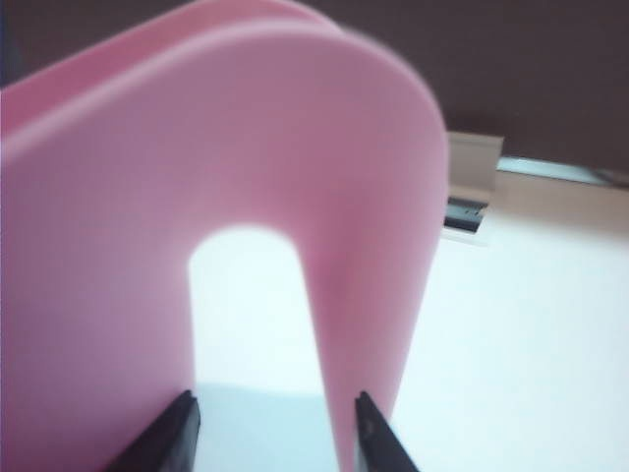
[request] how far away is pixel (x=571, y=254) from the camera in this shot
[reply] Approximately 0.362 metres.
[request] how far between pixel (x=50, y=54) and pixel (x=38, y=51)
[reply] Approximately 0.028 metres.
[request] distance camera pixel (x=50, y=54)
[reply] Approximately 0.741 metres.
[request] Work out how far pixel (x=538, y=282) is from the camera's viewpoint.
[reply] Approximately 0.335 metres.
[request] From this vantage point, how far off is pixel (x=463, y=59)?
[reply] Approximately 0.451 metres.
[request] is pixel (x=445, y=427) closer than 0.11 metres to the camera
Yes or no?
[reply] No.
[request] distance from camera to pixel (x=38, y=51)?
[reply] Approximately 0.750 metres.
